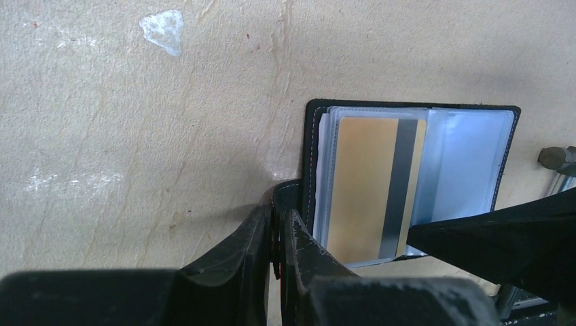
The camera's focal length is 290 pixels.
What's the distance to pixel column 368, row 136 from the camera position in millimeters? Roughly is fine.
158 millimeters

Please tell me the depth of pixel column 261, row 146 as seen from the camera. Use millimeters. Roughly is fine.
148 millimeters

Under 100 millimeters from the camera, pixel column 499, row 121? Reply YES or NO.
NO

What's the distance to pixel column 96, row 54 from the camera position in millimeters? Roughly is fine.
113 millimeters

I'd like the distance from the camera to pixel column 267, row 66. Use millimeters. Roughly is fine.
137 millimeters

